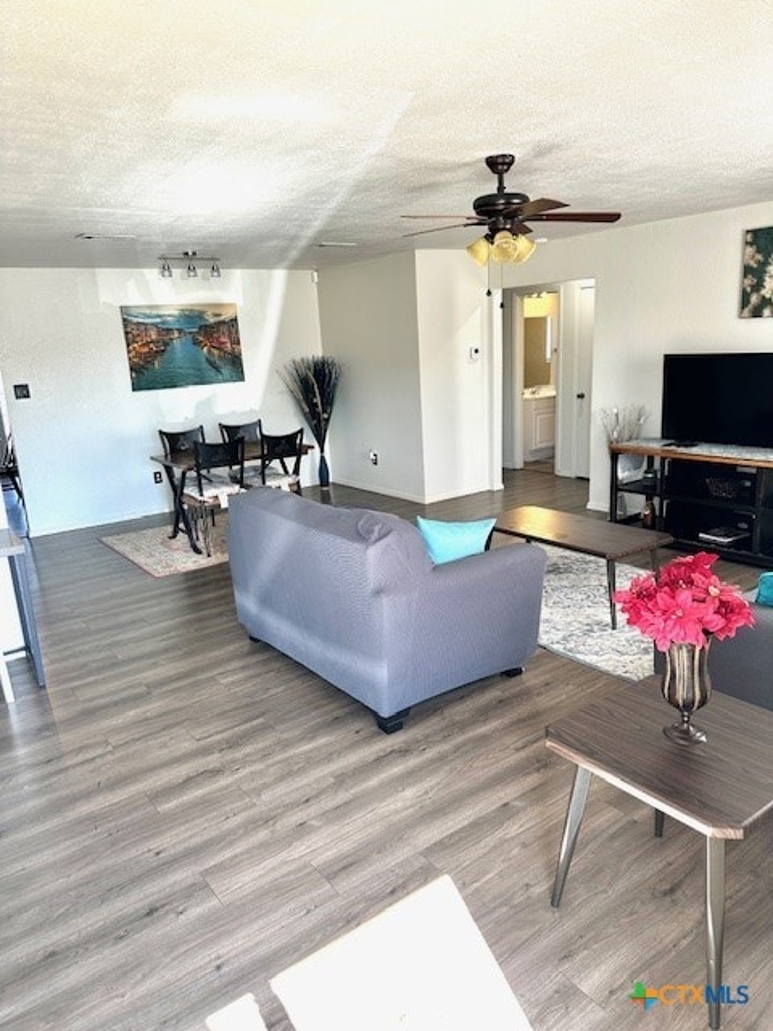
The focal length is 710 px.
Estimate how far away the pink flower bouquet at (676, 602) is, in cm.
168.6
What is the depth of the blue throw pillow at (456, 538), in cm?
317.6
